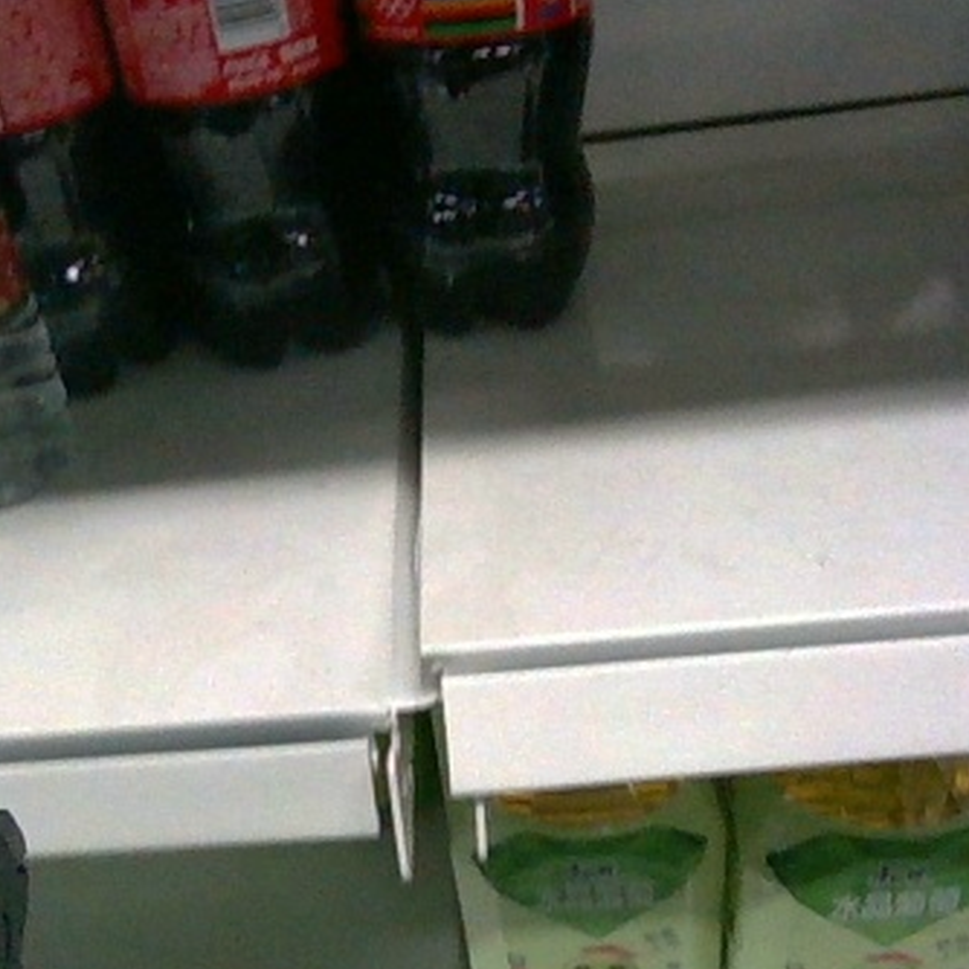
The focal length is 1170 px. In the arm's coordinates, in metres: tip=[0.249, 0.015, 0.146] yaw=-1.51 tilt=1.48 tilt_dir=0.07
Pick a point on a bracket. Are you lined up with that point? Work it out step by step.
Bracket: at (404, 781)
Where the gripper would land if lowered straight down: below the picture
Gap right in the picture ~ -0.022 m
Gap up in the picture ~ 0.154 m
Picture right, in the arm's axes = (cos(yaw), sin(yaw)) = (cos(-1.51), sin(-1.51)) = (0.061, -0.998)
Picture up, in the arm's axes = (-sin(yaw), cos(yaw)) = (0.998, 0.061)
Move = gap right * picture right + gap up * picture up = -0.022 * (0.061, -0.998) + 0.154 * (0.998, 0.061) = (0.152, 0.031) m
Goal = tip + move = (0.249, 0.015) + (0.152, 0.031) = (0.401, 0.046) m
Distance to move = sqrt(0.152**2 + 0.031**2) = 0.155 m
Lined up (within 0.02 m)? 0.155 >= 0.02, so no
